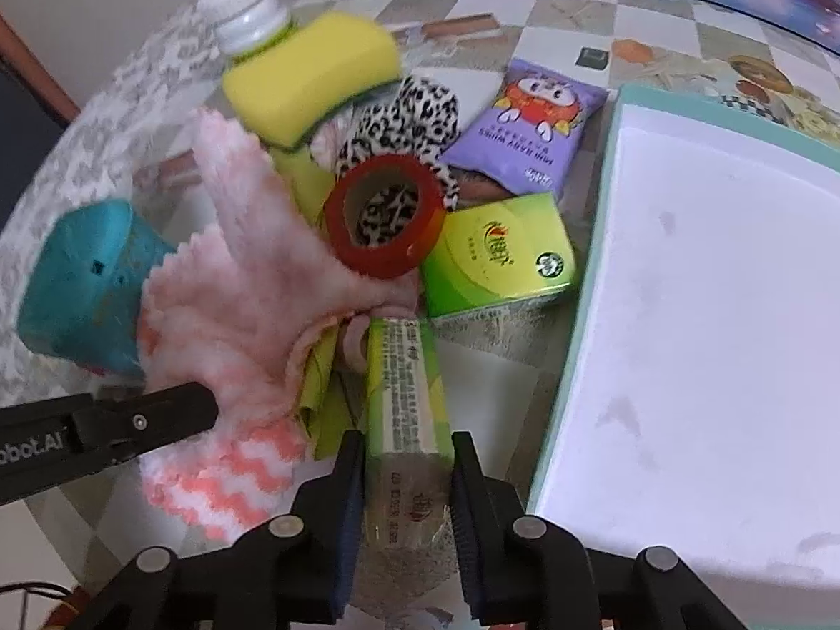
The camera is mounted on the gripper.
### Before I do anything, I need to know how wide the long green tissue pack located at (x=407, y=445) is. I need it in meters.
0.020m

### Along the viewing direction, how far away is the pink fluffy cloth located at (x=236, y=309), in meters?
0.172m

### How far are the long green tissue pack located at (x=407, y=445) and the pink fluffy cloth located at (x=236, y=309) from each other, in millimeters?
105mm

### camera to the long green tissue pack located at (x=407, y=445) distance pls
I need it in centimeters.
10.1cm

